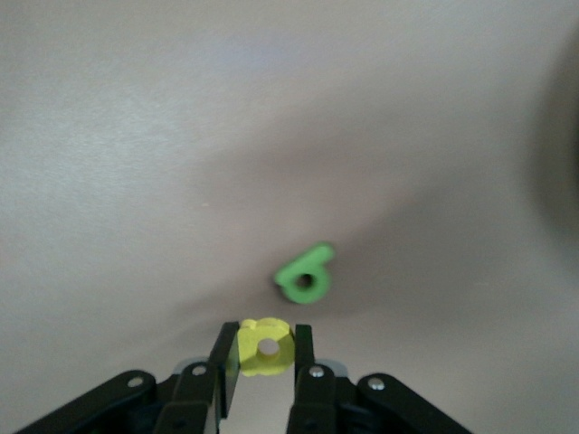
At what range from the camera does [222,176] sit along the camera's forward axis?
7.09 inches

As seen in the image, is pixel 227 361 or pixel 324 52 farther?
pixel 324 52

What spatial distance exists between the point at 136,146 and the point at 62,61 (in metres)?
0.050

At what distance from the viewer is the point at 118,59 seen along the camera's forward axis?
0.544 ft

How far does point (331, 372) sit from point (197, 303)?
10.0 centimetres

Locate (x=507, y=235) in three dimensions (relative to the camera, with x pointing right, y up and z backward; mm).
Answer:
(122, -10, -196)

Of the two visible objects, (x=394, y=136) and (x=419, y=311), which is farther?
(x=419, y=311)

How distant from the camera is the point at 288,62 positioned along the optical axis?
0.561 feet

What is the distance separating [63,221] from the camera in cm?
17.9

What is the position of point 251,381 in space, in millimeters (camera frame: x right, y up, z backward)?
(-23, -96, -205)

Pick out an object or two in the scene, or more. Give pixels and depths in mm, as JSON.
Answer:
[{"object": "yellow looped letter", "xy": [263, 346], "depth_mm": 168}, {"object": "olive-green looped letter", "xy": [306, 277], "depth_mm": 192}]

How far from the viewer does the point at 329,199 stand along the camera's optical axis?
0.186m

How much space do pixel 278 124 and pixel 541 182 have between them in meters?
0.147

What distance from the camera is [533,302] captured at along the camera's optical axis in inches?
8.12

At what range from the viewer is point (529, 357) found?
214 millimetres

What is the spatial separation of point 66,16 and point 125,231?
0.104 meters

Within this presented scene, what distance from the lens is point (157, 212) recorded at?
182 mm

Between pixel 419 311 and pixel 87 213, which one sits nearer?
pixel 87 213
